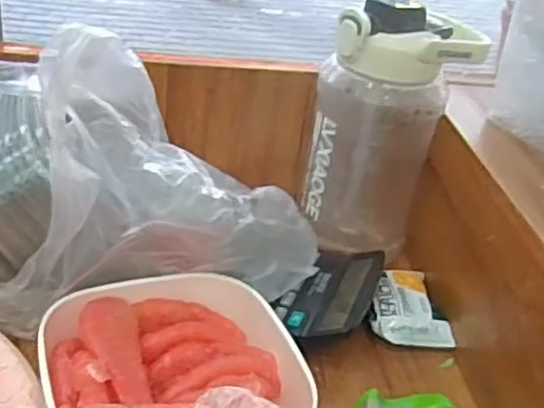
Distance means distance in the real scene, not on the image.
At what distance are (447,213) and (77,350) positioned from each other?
0.325 metres

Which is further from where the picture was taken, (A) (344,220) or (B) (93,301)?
(A) (344,220)

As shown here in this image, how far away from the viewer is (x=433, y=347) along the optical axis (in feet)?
1.927

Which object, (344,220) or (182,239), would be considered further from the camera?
(344,220)

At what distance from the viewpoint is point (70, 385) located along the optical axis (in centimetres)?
43.7

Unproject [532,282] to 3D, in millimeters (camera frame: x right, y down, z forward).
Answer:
(170, 51, 479)

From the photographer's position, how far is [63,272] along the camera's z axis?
0.489m

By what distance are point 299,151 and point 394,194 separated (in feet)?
0.350

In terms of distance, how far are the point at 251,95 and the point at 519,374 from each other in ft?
1.085

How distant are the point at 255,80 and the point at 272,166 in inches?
3.66

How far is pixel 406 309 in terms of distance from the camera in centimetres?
58.7

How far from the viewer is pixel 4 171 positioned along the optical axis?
0.480 meters

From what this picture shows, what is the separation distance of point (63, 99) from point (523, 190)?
0.320m

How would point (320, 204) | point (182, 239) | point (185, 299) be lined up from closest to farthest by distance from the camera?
point (182, 239) < point (185, 299) < point (320, 204)

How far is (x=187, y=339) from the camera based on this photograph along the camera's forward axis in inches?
19.74

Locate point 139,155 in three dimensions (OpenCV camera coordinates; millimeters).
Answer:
(-83, -30, 436)

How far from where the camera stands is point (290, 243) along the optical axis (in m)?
0.566

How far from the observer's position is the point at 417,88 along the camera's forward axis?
0.576 meters

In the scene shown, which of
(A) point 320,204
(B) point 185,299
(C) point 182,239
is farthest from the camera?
(A) point 320,204

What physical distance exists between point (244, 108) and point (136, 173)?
24.6cm

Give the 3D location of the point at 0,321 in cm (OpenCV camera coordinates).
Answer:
(-20.2, 8.7, 51.2)

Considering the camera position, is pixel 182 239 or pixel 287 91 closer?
pixel 182 239

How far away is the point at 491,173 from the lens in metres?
0.533
